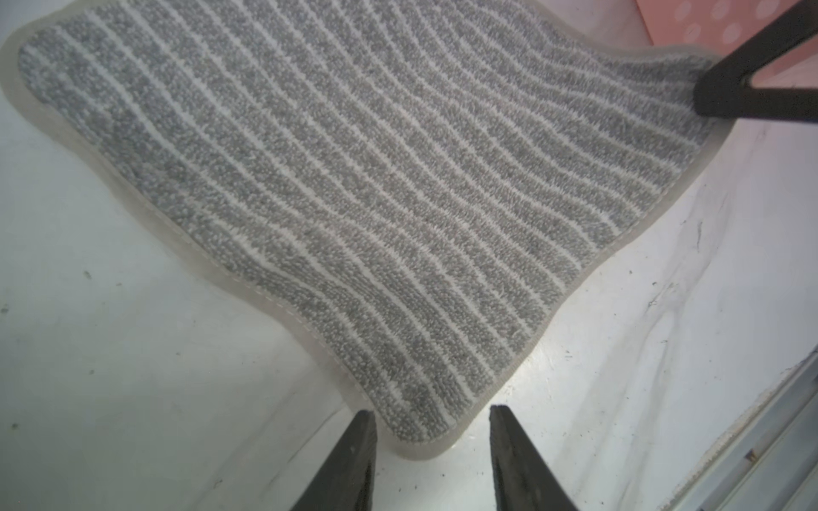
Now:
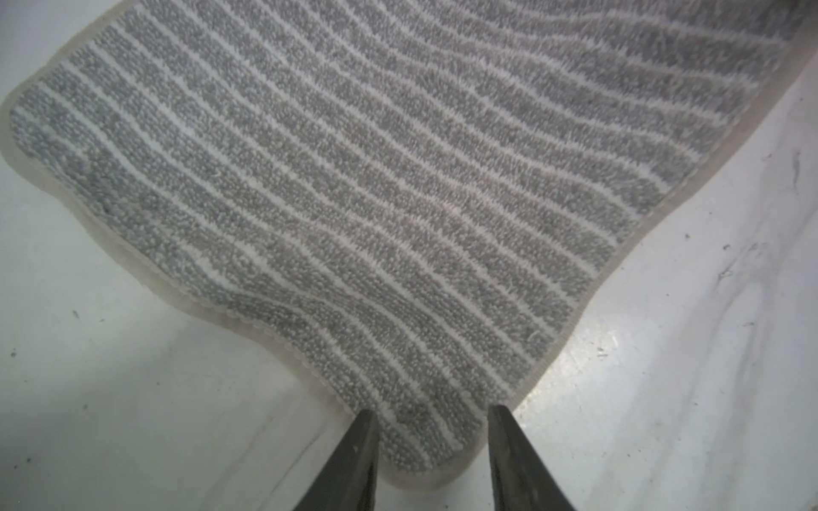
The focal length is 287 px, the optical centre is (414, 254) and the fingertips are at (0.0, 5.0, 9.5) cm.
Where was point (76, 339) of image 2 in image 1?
[86, 301]
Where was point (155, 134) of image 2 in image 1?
[188, 107]
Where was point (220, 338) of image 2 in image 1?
[244, 313]
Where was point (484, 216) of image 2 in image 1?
[486, 234]
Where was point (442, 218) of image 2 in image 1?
[454, 230]
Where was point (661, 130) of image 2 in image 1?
[617, 189]
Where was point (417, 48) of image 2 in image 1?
[441, 82]
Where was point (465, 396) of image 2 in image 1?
[460, 380]
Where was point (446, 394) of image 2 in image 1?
[444, 377]
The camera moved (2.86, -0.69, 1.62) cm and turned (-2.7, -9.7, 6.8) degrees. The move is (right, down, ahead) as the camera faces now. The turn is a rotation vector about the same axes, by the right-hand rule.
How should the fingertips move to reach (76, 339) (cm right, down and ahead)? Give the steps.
Match in image 1: (86, 301)
Lens distortion: small
With the camera's turn undone = (86, 301) rotated by (2.7, 9.7, -6.8) degrees = (188, 311)
Parallax in x = 188 − 76 = 112 px
Pixels from centre = 188 − 414 = -226 px
Depth = (focal length × move right − pixels from centre × move ahead) ÷ parallax = (287 × 2.86 − (-226) × 1.62) ÷ 112 = (820.82 − (-366.12)) ÷ 112 = 1186.94 ÷ 112 = 10.6 cm
Right of the camera ≈ -12.6 cm
Down from the camera ≈ 3.0 cm
From the fingertips = (right, down, depth) − fingertips = (-12.6, 3.0, 10.6) − (0.0, 5.0, 9.5) = (-12.6, -2.0, 1.1) cm
Would the fingertips close on that exact spot? no
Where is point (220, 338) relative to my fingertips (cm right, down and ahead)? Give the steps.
Match in image 1: (244, 313)
Lens distortion: small
With the camera's turn undone = (244, 313) rotated by (2.7, 9.7, -6.8) degrees = (312, 310)
Parallax in x = 312 − 220 = 92 px
Pixels from centre = 312 − 414 = -102 px
Depth = (focal length × move right − pixels from centre × move ahead) ÷ parallax = (287 × 2.86 − (-102) × 1.62) ÷ 92 = (820.82 − (-165.24)) ÷ 92 = 986.06 ÷ 92 = 10.7 cm
Right of the camera = (x − centre x) × depth ÷ focal length = (220 − 414) × 10.7 ÷ 287 = -7.2 cm
Down from the camera = (y − centre y) × depth ÷ focal length = (338 − 254) × 10.7 ÷ 287 = 3.1 cm
From the fingertips = (right, down, depth) − fingertips = (-7.2, 3.1, 10.7) − (0.0, 5.0, 9.5) = (-7.2, -1.9, 1.2) cm
Would the fingertips close on that exact spot? no
